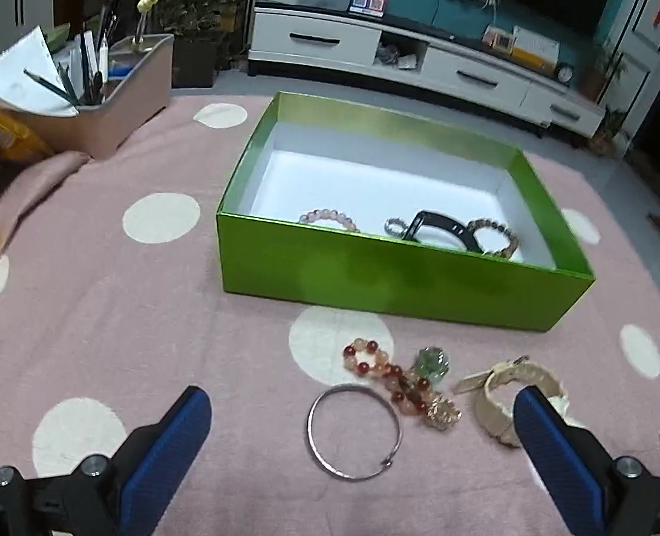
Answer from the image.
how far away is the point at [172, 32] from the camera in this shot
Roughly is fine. 148 cm
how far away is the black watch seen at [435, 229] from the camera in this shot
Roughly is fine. 35 cm
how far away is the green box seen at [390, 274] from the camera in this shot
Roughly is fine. 24 cm
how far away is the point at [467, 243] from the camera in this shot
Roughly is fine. 33 cm
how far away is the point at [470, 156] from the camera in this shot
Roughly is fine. 39 cm
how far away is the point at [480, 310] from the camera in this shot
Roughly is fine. 27 cm
